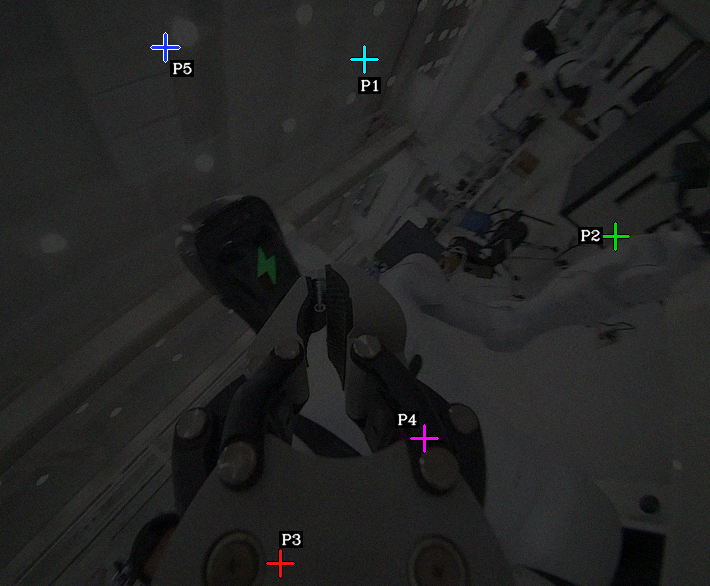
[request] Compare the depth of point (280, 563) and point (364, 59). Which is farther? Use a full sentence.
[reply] Seen from the camera, of point (280, 563) and point (364, 59) the further one is point (364, 59).
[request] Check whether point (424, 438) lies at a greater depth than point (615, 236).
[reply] nope
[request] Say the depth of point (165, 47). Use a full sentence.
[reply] From the lens, point (165, 47) is about 7.2 feet away.
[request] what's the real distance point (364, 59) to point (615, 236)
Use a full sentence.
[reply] The 3D distance between point (364, 59) and point (615, 236) comes to 15.0 feet.
